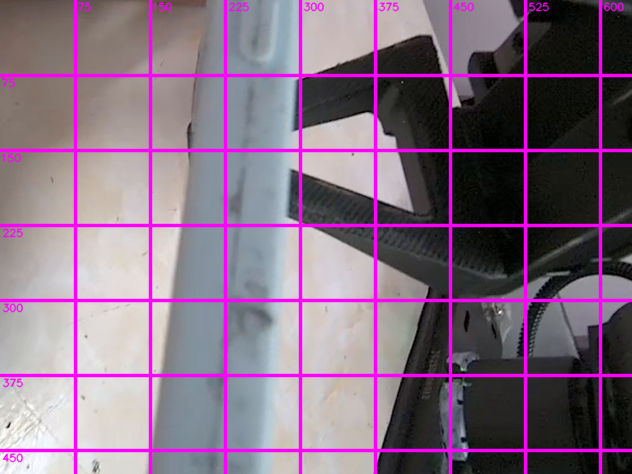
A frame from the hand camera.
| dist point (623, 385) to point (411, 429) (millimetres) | 91 |
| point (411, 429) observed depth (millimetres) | 316 |
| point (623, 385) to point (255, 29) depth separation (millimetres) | 225 |
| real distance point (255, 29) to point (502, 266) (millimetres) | 105 |
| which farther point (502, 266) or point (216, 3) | point (502, 266) |
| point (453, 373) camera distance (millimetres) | 341 |
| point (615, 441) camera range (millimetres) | 295 |
